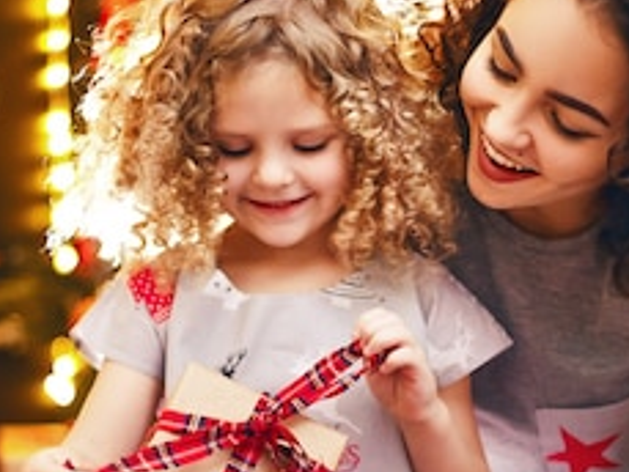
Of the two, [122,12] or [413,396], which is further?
[122,12]

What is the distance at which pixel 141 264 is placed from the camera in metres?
2.01

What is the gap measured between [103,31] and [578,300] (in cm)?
62

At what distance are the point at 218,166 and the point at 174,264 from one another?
0.12 meters

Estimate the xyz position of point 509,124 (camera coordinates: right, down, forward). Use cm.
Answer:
(18, -10, 187)

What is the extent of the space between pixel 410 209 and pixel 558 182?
0.47ft

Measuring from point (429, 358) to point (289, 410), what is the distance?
0.19m

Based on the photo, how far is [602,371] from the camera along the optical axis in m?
2.03

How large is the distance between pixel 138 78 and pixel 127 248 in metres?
0.17

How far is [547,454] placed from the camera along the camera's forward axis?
2074 mm

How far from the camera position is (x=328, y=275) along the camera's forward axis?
1968 millimetres

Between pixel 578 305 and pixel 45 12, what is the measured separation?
233 centimetres

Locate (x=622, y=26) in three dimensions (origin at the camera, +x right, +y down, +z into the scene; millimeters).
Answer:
(276, -189, 1857)

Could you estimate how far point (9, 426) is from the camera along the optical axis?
13.2ft

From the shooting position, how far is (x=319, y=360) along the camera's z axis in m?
1.85

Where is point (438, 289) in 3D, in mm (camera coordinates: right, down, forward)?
(119, 52, 1972)

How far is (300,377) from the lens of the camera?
1.86 m

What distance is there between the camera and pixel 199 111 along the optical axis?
1915 millimetres

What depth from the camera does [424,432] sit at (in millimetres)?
1850
